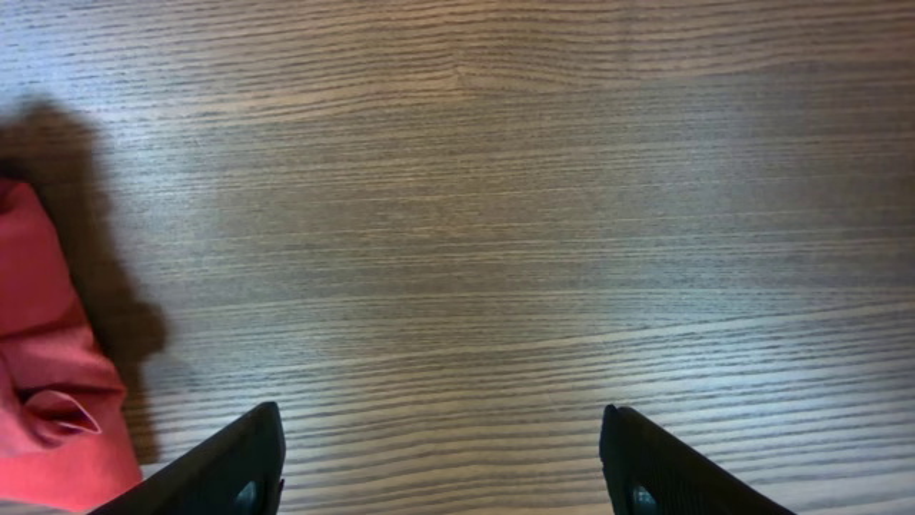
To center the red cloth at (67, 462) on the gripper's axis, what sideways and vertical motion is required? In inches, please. 6.9 to the left and 4.0 down
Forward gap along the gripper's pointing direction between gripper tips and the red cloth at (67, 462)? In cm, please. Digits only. 7.9
